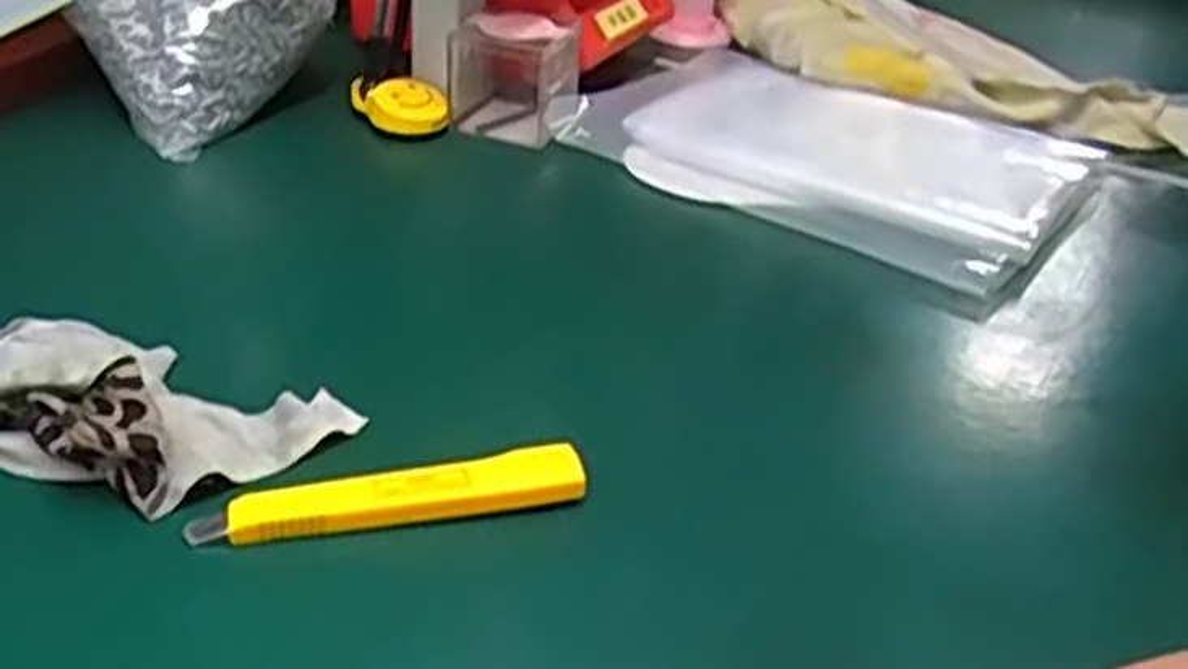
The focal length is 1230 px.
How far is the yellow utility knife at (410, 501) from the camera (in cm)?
39.9
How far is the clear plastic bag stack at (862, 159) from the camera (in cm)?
68.1
